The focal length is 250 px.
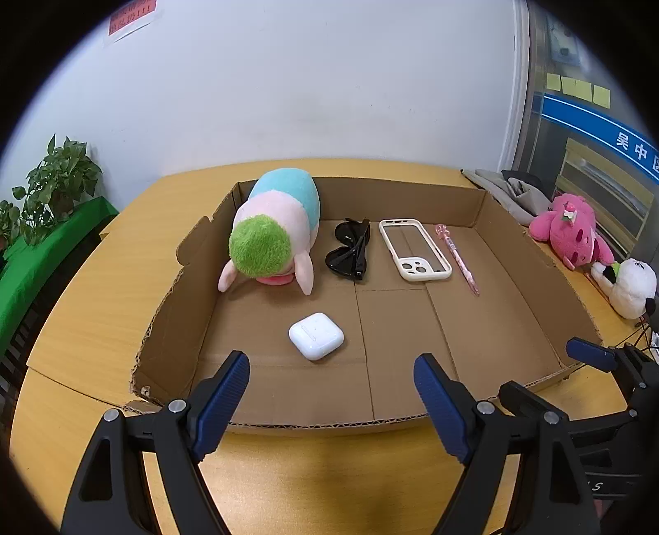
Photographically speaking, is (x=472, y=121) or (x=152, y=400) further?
(x=472, y=121)

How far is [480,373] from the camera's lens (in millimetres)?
220

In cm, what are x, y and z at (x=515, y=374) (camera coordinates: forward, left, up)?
(21.5, -20.7, -10.1)

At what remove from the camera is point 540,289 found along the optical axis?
0.267 meters

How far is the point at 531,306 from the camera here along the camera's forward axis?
0.286m

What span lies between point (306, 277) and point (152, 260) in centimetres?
30.6

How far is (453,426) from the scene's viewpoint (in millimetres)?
70

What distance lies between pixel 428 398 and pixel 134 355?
0.319m

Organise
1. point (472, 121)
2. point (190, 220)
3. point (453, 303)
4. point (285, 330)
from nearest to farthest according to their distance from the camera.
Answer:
point (285, 330)
point (453, 303)
point (190, 220)
point (472, 121)

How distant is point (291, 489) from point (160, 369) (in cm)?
14.3

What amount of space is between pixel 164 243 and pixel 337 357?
391mm

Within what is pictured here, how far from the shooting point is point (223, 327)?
25.5 centimetres

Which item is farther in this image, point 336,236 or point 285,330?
point 336,236

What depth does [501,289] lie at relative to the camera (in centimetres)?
31.4

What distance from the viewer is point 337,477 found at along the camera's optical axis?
0.162 metres

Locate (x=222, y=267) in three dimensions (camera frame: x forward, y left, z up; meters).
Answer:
(0.303, 0.139, 0.021)

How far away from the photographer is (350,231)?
382 mm

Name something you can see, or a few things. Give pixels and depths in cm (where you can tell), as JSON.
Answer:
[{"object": "thin pink pen", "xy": [457, 259], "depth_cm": 34.8}, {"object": "fuzzy plush toy", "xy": [275, 235], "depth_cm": 23.2}, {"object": "shallow corrugated cardboard tray", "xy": [511, 263], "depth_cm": 33.3}, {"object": "smooth white earbud case", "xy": [316, 335], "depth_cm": 22.7}, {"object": "smooth yellow wood bench", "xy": [103, 289]}, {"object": "cream rounded phone case", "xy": [414, 250], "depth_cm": 37.1}]
